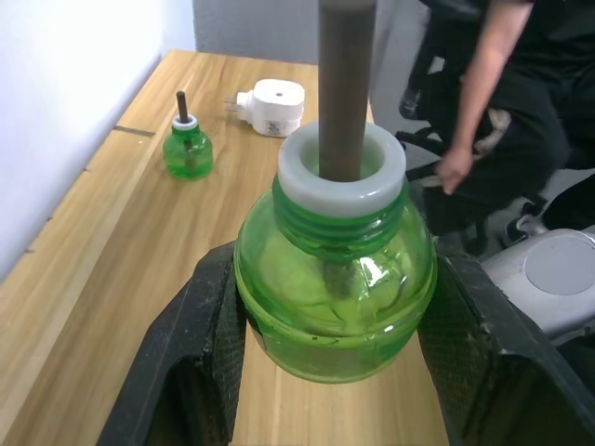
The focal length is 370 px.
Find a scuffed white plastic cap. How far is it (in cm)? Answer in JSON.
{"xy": [323, 197], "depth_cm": 5.8}
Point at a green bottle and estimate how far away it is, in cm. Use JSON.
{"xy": [336, 257], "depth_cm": 6.5}
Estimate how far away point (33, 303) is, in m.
0.22
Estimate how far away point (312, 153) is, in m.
0.07
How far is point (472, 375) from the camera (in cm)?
6.4
